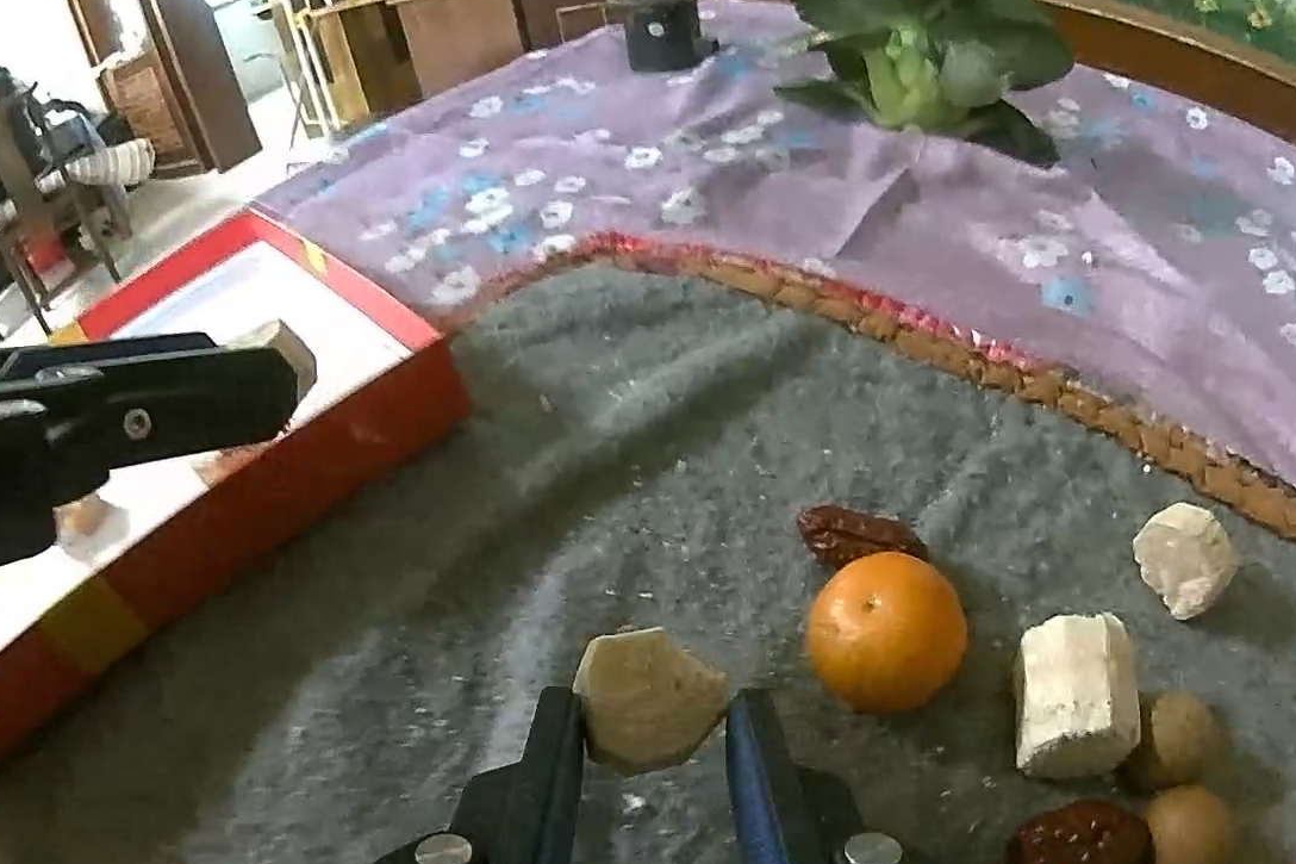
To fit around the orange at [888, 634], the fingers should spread 33 millimeters.
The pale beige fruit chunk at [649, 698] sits 119 millimeters from the camera.
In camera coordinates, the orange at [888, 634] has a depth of 138 millimeters.
